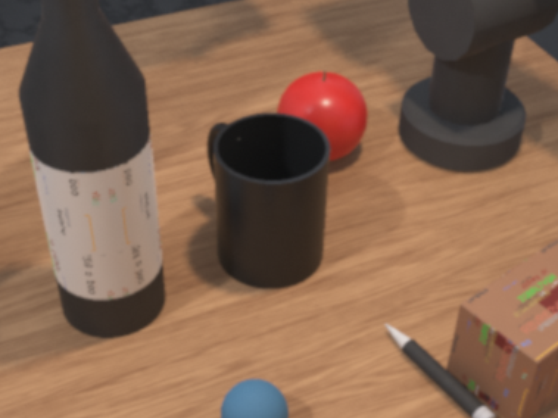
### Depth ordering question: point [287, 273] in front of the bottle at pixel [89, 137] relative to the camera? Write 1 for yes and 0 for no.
0

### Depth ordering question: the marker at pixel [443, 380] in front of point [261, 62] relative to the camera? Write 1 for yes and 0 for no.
1

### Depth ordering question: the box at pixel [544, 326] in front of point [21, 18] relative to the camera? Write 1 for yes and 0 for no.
1

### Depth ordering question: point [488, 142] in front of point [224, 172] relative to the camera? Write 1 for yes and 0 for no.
0

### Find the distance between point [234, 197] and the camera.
Approx. 0.650 metres.

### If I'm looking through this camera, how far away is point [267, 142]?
Approx. 0.706 metres.

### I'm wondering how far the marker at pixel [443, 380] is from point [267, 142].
Approx. 0.220 metres.

